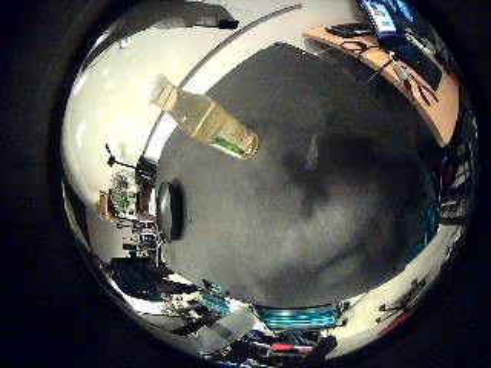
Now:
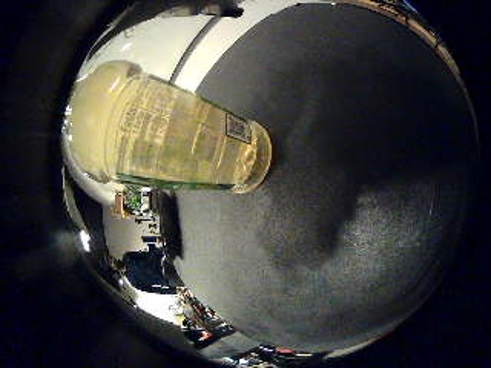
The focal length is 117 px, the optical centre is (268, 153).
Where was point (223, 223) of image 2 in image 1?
[230, 181]
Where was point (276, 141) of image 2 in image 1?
[259, 138]
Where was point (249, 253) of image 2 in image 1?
[245, 191]
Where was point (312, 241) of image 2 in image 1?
[272, 173]
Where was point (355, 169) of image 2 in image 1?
[285, 145]
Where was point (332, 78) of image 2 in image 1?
[283, 113]
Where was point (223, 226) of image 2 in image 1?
[229, 183]
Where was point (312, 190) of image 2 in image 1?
[271, 154]
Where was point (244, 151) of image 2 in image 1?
[248, 139]
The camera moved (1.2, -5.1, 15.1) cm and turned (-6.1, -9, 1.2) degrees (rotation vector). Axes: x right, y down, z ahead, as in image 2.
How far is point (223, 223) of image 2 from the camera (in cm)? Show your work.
In image 1: (230, 181)
Lens distortion: too large to triangulate
Depth ≈ 13.2 cm
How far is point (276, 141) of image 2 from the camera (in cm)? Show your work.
In image 1: (259, 138)
Lens distortion: small
Corrected for the turn = (259, 138) rotated by (6.1, 9, -1.2) degrees = (277, 125)
Parallax in y = 125 - 141 = -16 px
Pixels from centre = 125 - 153 = -28 px
Depth = (focal length · move down - pixels from centre · move ahead) / parallax = (117 · (-5.1) - (-28) · 15.1) / (-16) = (-596.7 - (-422.8)) / (-16) = -173.9 / (-16) = 10.9 cm
